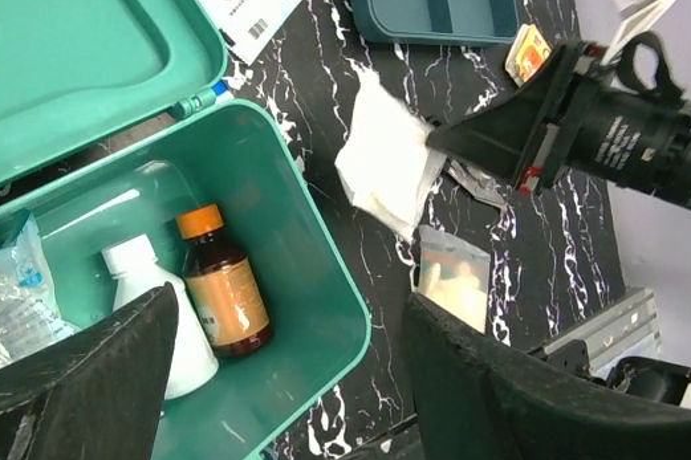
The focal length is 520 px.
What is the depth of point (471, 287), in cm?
50.0
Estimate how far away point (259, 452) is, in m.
0.250
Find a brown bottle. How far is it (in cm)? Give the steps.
Pixel: (227, 296)
Edges: (194, 211), (248, 353)
Apparent span = √((248 - 194)² + (353 - 211)²) = 152 px
Real span ≈ 9.9 cm
Depth = focal length × real span / apparent span = 520 × 9.9 / 152 = 33.9 cm
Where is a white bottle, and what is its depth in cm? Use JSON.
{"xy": [191, 358], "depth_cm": 31.6}
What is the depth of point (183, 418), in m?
0.310
